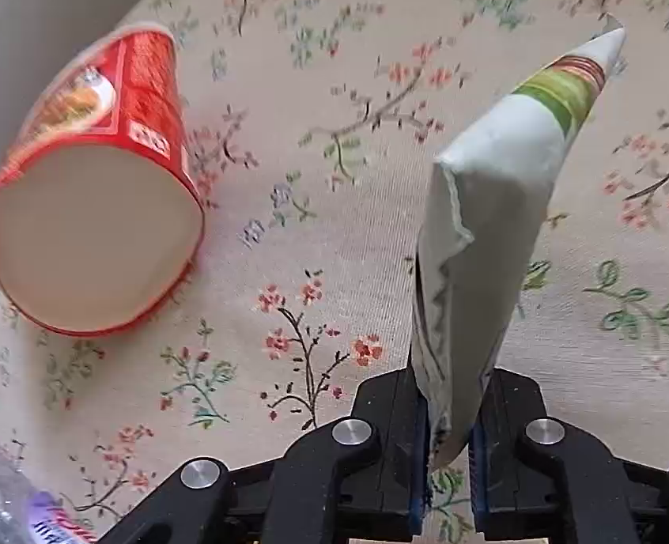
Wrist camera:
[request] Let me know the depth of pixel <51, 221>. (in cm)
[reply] 16.0 cm
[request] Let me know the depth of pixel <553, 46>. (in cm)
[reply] 19.9 cm
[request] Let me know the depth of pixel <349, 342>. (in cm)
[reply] 19.0 cm
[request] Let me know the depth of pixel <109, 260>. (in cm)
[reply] 18.5 cm
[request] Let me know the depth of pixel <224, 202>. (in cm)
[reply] 23.5 cm
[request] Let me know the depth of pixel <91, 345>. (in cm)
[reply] 24.1 cm
